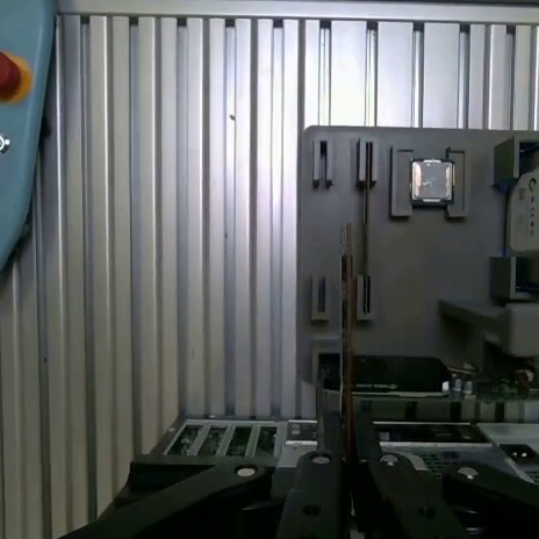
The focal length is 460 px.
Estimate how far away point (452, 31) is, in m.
0.38
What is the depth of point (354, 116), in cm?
38.3
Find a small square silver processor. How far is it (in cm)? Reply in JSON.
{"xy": [431, 173], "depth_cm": 36.8}
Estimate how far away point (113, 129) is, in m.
0.38
